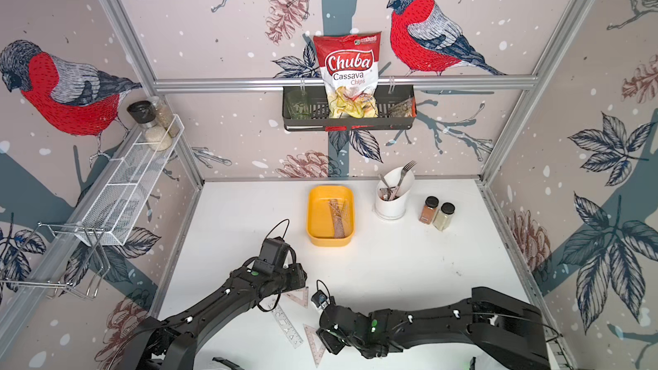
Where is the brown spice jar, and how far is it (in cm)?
(429, 209), 102.8 cm
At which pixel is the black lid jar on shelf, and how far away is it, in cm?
(144, 112), 78.8 cm
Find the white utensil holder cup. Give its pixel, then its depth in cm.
(393, 190), 107.0 cm
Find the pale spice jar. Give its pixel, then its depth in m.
(442, 221), 1.027 m
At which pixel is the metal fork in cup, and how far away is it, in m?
(406, 168), 1.020 m
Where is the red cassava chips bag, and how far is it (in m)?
(349, 63), 0.817 m
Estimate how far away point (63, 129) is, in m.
0.66
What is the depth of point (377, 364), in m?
0.79
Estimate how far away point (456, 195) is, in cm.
118.9
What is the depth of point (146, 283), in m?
0.94
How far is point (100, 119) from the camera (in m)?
0.77
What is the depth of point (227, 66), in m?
0.94
